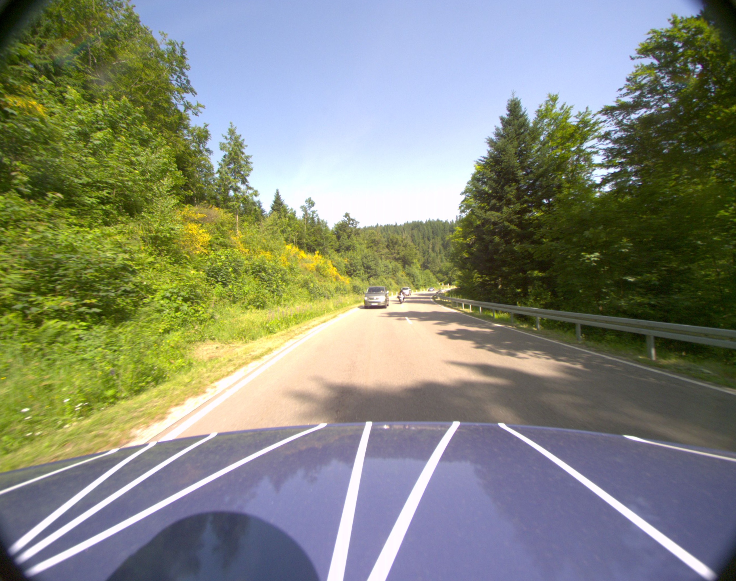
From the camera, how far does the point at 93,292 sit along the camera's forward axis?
20.7 ft

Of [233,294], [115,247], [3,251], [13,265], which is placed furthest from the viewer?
[233,294]

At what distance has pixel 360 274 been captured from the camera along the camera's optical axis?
197ft

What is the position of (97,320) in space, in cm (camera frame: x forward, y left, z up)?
(683, 718, -72)

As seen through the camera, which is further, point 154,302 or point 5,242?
point 154,302

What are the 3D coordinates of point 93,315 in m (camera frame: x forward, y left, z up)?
(6.65, 7.10, -0.56)

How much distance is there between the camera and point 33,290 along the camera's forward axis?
5767mm

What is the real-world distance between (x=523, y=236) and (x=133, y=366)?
26.4 m

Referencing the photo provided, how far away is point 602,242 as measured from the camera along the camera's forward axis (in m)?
10.2

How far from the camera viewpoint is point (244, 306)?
44.9ft

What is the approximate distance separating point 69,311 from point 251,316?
18.4ft

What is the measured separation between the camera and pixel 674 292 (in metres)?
9.16

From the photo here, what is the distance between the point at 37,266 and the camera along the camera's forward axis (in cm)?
630

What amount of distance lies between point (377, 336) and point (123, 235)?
10675 mm

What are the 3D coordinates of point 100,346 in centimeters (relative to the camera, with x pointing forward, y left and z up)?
(491, 511, -101)

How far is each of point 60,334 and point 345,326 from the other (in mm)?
8634

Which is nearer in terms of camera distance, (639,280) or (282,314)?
(639,280)

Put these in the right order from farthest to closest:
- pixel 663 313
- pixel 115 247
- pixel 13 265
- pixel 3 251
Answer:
pixel 663 313, pixel 115 247, pixel 3 251, pixel 13 265

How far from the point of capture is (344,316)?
16.8 m

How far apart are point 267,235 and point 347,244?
5310cm

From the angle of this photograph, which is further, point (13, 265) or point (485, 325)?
point (485, 325)

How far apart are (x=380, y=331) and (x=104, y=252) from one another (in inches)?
368

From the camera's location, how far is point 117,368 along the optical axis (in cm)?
473
